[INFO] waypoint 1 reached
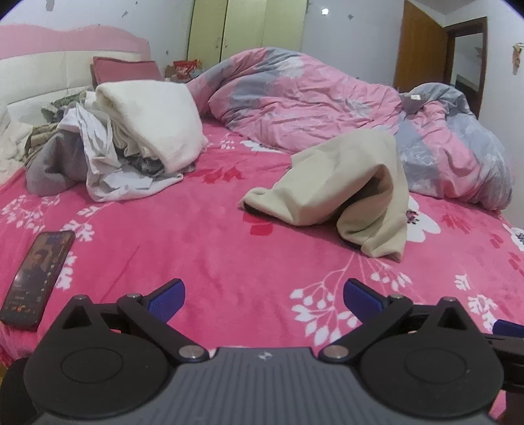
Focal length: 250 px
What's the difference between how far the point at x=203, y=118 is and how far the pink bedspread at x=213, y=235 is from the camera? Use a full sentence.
The distance from the camera to the point at x=203, y=118 exceeds that to the pink bedspread at x=213, y=235 by 0.712m.
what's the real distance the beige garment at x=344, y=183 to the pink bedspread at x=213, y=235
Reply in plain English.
Straight-line distance, the beige garment at x=344, y=183 to the pink bedspread at x=213, y=235: 0.192m.
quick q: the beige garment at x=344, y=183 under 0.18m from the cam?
no
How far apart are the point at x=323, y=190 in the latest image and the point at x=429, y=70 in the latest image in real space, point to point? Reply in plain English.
Straight-line distance, the point at x=323, y=190 in the latest image to the point at x=429, y=70 in the latest image: 2.649m.
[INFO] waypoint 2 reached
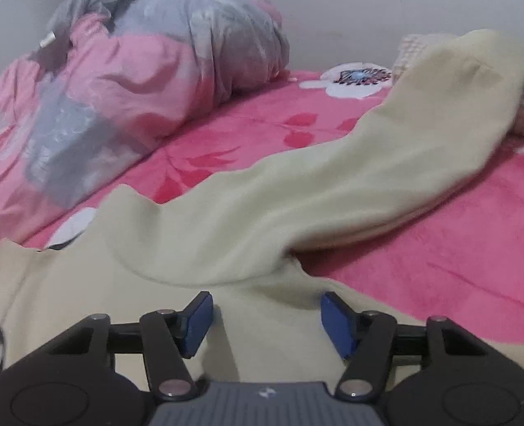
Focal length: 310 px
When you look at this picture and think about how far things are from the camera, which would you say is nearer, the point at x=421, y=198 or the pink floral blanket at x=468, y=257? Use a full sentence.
Of the point at x=421, y=198 and the pink floral blanket at x=468, y=257, the camera is closer to the pink floral blanket at x=468, y=257.
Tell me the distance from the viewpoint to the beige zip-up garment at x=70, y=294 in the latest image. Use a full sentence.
The beige zip-up garment at x=70, y=294 in the latest image lies at roughly 0.207m from the camera.
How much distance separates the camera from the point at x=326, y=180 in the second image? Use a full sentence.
The point at x=326, y=180 in the second image has a depth from the camera of 0.244m.
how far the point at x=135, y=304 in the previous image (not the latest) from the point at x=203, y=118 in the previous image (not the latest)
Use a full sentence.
From the point at x=135, y=304 in the previous image (not the latest) to the point at x=203, y=118 in the previous image (not the latest) it is 1.113m.
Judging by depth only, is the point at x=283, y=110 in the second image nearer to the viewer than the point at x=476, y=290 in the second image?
no
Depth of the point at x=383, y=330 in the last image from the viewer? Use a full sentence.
The distance from the camera to the point at x=383, y=330 in the last image comes out to 0.084m.
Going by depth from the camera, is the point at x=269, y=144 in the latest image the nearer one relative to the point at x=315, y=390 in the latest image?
no
